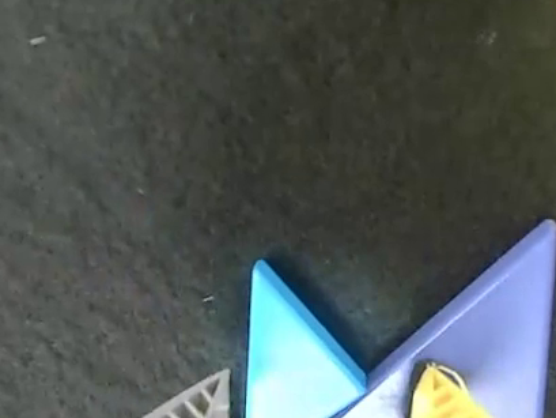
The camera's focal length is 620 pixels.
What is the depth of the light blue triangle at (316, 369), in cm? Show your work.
Actual span ~ 2.3 cm
Edge pixels: (246, 366), (363, 372)
Span in pixels = sqrt((363 - 246)**2 + (372 - 366)**2) = 117 px
Distance = focal length * actual span / span in pixels = 620 * 2.3 / 117 = 12.2 cm
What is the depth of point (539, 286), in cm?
11.0
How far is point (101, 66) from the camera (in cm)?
11.4
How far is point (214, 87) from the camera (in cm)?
11.1
